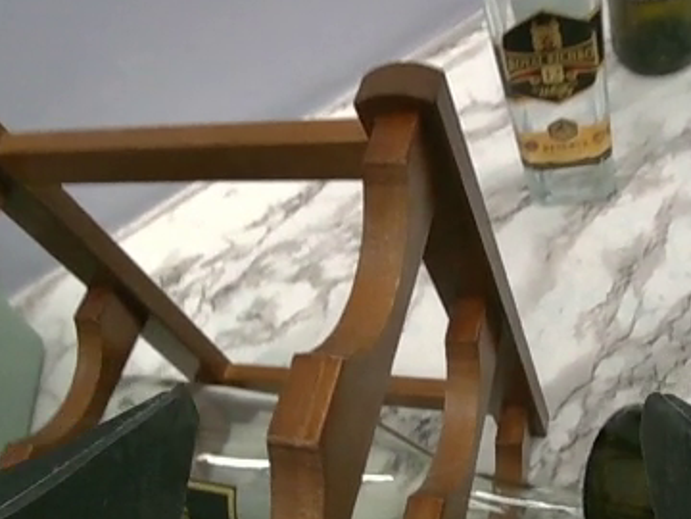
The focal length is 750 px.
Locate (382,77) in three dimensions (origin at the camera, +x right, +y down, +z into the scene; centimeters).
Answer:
(1.3, -6.0, 25.5)

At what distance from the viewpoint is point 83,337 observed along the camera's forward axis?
414 mm

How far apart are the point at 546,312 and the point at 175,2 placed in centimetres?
36.5

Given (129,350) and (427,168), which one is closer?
(427,168)

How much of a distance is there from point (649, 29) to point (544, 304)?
231 millimetres

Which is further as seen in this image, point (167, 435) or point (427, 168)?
point (427, 168)

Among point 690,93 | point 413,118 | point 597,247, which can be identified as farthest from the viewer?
point 690,93

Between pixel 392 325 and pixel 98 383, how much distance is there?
230 millimetres

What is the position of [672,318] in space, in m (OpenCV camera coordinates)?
(0.207, 0.037, 0.453)

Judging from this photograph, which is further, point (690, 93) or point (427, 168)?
point (690, 93)

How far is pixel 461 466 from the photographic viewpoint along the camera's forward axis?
0.305 metres

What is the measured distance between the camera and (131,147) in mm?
316

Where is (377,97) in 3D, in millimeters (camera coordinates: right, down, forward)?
(11, -53, 252)

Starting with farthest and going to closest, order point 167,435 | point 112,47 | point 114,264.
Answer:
1. point 112,47
2. point 114,264
3. point 167,435

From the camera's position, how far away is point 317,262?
0.588 meters

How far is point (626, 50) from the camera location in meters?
0.580

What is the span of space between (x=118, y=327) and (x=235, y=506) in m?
0.115

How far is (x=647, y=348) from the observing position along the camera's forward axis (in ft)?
1.464

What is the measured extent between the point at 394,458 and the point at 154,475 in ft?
1.114

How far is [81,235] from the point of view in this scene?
0.388 m

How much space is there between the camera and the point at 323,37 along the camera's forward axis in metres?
0.674

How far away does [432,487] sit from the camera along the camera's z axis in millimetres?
291

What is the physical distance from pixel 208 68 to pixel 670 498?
0.586m
